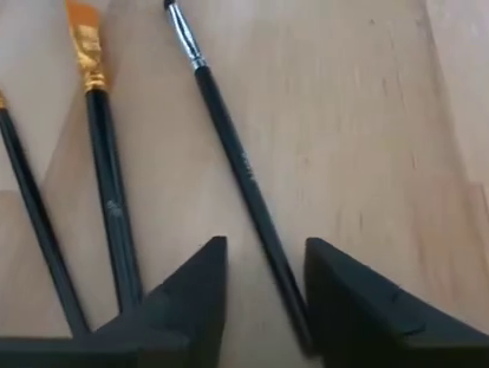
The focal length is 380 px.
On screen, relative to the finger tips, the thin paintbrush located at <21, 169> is higher.
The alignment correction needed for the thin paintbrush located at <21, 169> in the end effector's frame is 8 cm left and 3 cm up.
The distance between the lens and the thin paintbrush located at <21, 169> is 12 cm.
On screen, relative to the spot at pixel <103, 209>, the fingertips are lower.
